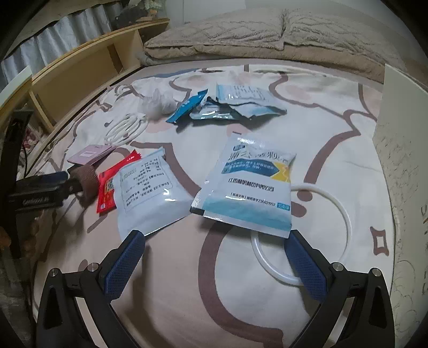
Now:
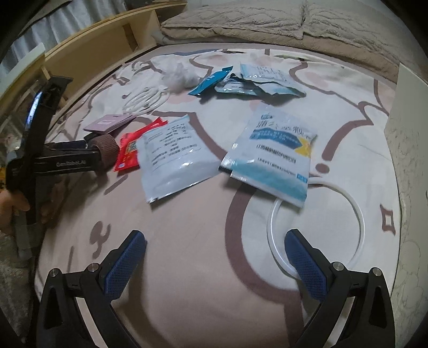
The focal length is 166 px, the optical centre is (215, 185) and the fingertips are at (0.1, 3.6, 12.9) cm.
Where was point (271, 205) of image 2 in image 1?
[249, 242]
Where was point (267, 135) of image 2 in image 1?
[239, 166]
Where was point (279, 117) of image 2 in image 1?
[253, 144]
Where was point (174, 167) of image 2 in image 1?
[146, 208]
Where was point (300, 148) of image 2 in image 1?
[277, 174]
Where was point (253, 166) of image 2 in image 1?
[227, 202]
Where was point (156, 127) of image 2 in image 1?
[132, 162]
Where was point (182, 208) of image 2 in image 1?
[156, 250]
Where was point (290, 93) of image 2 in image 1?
[269, 112]
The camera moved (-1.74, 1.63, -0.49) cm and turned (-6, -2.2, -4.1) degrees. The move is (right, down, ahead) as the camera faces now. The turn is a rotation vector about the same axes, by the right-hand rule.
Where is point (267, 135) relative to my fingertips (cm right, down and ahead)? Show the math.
Same point in image 1: (239, 166)
Lens distortion: too large to triangulate
Depth by eye ≈ 12.5 cm
Right of the camera ≈ 4.1 cm
Down from the camera ≈ -4.0 cm
From the fingertips = (right, down, depth) − fingertips = (4.1, -4.0, 12.5) − (0.1, 3.6, 12.9) = (4.0, -7.6, -0.4) cm
Between the fingers? no
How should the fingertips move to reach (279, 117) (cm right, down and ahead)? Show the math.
Same point in image 1: (253, 144)
Lens distortion: too large to triangulate
Depth by eye ≈ 14.2 cm
Right of the camera ≈ 6.2 cm
Down from the camera ≈ -6.6 cm
From the fingertips = (right, down, depth) − fingertips = (6.2, -6.6, 14.2) − (0.1, 3.6, 12.9) = (6.1, -10.2, 1.3) cm
Between the fingers? no
